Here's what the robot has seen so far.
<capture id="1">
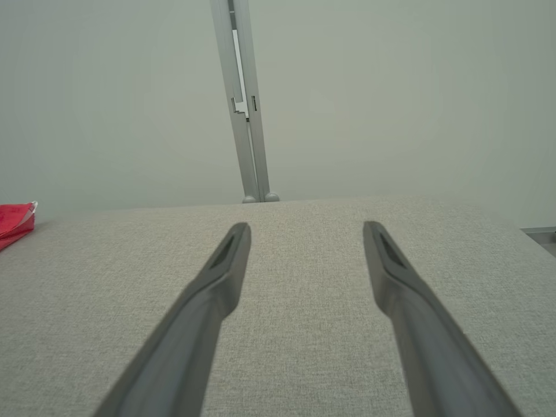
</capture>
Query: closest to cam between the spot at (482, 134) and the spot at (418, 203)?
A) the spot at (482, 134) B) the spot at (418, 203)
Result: B
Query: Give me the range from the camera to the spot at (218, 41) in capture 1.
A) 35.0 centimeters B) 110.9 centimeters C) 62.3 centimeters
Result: C
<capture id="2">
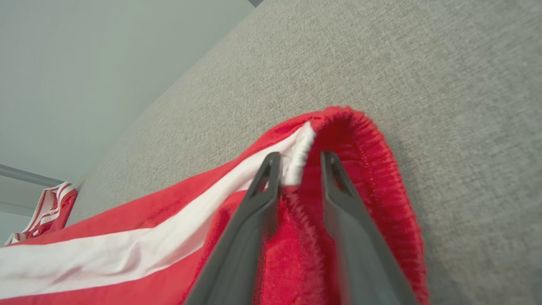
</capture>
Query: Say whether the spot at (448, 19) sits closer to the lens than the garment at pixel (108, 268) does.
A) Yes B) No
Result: A
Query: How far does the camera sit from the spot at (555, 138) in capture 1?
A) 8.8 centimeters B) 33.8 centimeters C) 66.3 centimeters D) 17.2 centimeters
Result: C
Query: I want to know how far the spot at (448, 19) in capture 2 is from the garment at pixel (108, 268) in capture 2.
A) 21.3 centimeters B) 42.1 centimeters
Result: A
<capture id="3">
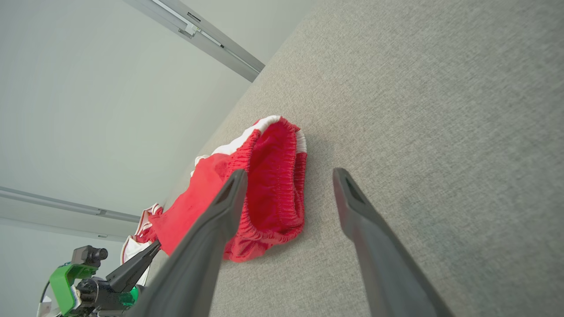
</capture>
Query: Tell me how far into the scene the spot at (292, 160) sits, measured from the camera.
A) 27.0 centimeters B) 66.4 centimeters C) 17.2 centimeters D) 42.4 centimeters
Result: C
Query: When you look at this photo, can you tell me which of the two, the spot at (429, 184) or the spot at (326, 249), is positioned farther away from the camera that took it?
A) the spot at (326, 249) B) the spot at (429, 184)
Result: A
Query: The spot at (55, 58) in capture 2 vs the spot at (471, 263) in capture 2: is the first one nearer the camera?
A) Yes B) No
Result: B
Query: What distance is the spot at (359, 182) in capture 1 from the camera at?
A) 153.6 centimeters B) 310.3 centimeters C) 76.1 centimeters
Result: C
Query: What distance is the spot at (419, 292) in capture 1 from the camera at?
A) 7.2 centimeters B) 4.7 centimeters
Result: A
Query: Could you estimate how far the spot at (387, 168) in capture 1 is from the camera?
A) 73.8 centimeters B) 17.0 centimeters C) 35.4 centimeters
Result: A
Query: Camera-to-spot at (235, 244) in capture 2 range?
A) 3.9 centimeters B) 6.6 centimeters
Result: B
